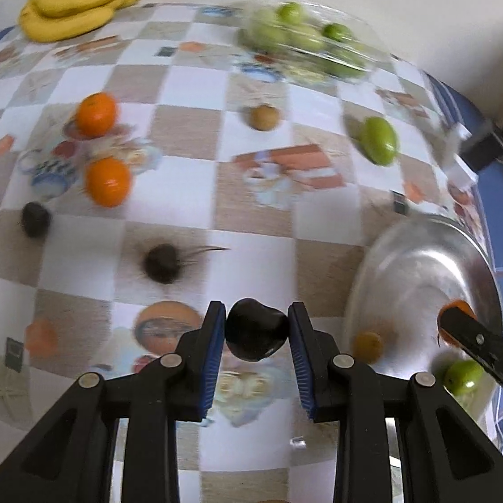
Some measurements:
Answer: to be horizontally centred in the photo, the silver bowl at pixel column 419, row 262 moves left.
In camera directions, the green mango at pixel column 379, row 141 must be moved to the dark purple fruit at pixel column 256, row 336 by 12.5 cm to the left, 13.7 cm down and 13.3 cm back.
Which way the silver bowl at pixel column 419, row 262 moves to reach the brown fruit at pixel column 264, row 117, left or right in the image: left.
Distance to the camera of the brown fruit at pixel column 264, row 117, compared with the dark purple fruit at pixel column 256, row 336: farther.
